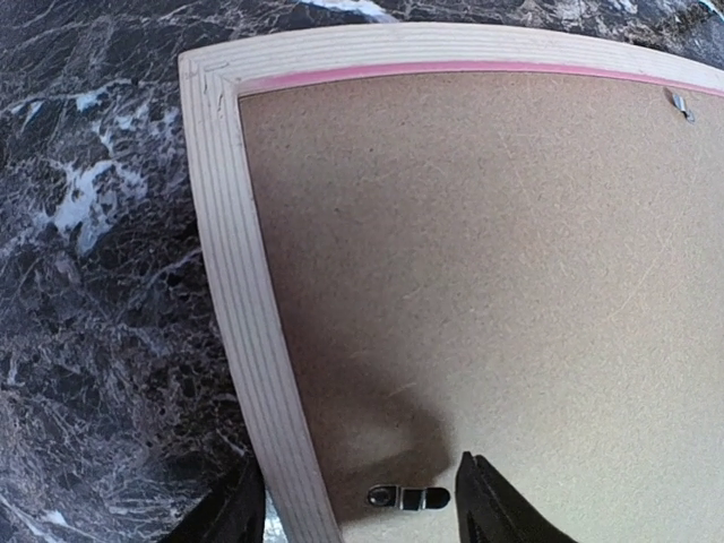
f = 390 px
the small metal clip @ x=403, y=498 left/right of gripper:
Right.
